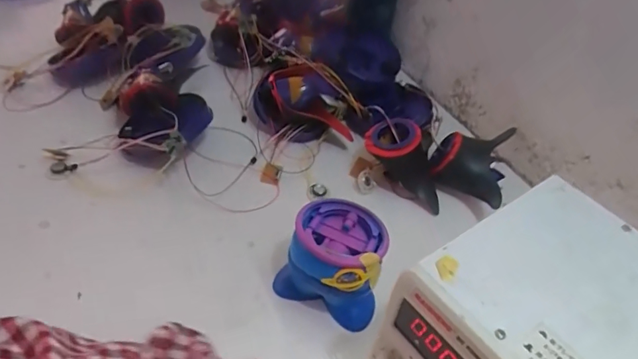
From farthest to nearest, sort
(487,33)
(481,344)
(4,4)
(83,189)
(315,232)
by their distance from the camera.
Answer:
(4,4), (487,33), (83,189), (315,232), (481,344)

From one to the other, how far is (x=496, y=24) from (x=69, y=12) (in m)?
0.547

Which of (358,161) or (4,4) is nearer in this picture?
(358,161)

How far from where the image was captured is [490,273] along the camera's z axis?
30.2 cm

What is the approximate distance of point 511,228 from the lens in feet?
1.092

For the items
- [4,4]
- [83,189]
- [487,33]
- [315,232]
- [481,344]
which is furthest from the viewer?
[4,4]

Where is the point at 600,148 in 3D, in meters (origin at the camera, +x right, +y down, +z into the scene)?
(0.297, -0.032, 0.507)

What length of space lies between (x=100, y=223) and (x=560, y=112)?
541mm

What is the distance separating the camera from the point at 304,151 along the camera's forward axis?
22.92 inches

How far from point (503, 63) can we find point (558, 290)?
15.12 inches

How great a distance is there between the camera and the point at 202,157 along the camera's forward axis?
1.811 feet

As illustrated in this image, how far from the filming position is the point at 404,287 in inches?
11.77

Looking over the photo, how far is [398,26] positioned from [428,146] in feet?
0.746

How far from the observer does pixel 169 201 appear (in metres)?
0.527

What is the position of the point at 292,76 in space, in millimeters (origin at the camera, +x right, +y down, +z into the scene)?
(-34, -131, 612)

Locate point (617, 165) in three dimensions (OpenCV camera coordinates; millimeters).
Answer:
(306, -15, 493)

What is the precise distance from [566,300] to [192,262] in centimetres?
42.8

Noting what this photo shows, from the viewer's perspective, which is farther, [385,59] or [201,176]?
[385,59]

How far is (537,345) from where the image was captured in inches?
10.52

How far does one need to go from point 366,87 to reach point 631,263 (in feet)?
1.307

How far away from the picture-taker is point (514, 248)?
320 mm

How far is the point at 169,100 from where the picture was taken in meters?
0.546

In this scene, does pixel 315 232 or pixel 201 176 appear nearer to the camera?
pixel 315 232
